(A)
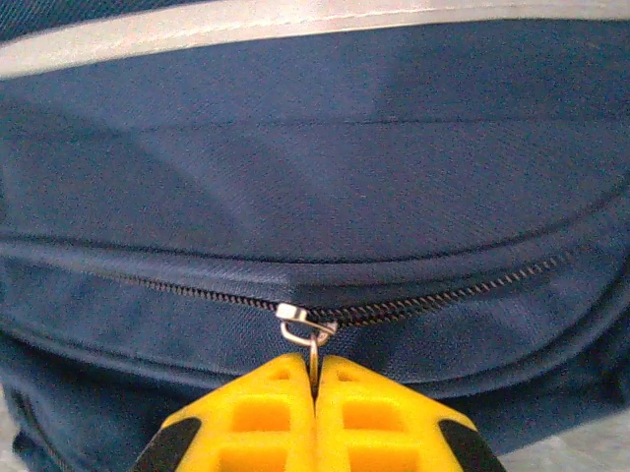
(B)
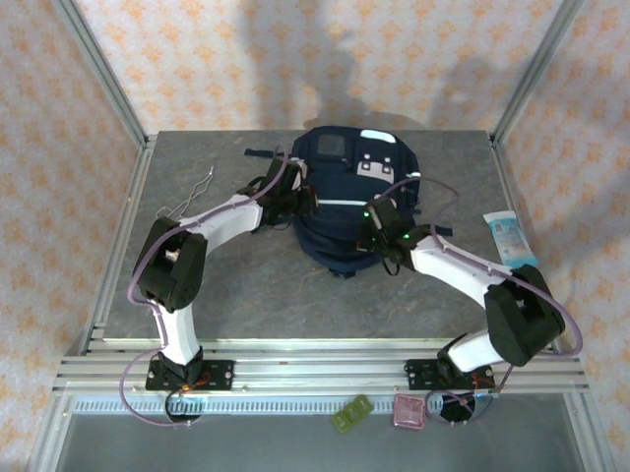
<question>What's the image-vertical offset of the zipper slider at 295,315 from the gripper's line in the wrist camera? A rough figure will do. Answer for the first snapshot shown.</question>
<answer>up 14 mm</answer>
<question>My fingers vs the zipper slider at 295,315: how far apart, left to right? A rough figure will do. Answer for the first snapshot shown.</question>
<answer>left 6 mm</answer>
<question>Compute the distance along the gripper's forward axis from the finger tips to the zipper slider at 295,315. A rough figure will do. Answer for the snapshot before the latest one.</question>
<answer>roughly 6 mm</answer>
